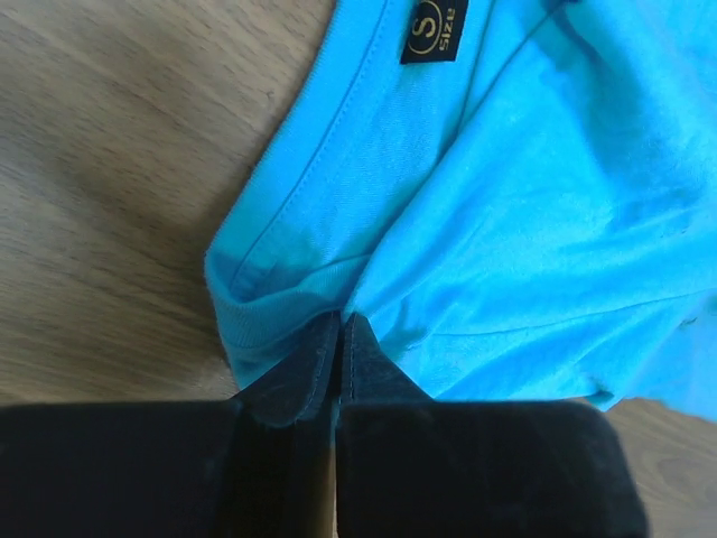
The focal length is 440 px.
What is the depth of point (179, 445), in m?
0.032
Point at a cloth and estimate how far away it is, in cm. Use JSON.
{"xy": [506, 202], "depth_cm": 15.5}
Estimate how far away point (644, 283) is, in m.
0.201
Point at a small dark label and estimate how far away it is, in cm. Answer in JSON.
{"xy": [437, 25], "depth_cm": 11.8}
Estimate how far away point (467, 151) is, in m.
0.141
